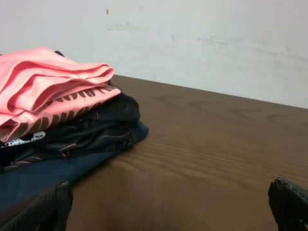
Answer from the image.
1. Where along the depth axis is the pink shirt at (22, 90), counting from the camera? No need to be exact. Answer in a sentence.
The depth is 199 millimeters.
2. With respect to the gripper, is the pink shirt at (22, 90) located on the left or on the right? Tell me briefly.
Hmm, left.
